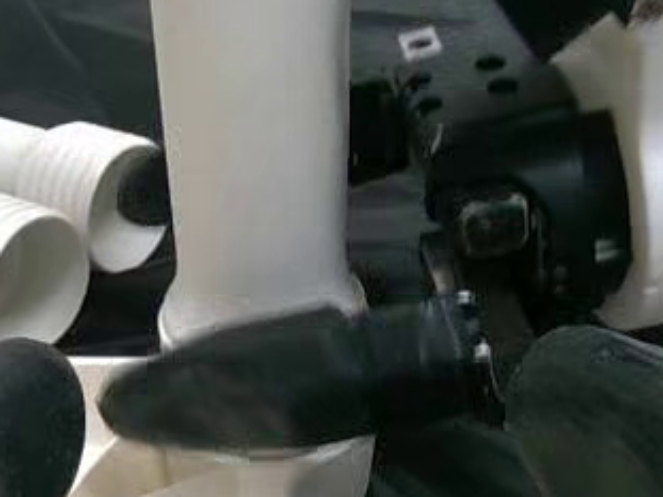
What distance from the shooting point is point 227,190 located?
161 mm

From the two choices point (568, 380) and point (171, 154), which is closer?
point (568, 380)

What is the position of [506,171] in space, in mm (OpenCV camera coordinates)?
(30, -13, 160)

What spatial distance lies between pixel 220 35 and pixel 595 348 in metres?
0.087

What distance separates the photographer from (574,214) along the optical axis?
16.1 cm

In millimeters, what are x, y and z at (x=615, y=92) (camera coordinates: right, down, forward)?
(48, -26, 156)

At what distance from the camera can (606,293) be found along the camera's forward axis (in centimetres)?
17.3

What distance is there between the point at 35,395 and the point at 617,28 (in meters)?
0.111

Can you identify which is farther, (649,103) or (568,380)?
(649,103)

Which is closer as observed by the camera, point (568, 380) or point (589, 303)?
point (568, 380)

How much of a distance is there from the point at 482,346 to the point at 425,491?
0.238ft

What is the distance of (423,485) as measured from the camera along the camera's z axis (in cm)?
21.6

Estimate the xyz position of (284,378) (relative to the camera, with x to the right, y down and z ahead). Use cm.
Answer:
(-0.8, 2.3, 15.4)

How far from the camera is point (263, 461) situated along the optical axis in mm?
166

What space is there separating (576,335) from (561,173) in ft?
0.222

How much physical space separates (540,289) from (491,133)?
0.031 m

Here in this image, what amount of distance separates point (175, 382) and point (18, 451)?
8.2 centimetres

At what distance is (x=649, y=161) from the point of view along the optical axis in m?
0.157

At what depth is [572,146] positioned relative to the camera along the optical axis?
0.525 feet

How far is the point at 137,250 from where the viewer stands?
29.0 centimetres

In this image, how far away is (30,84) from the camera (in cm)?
40.4
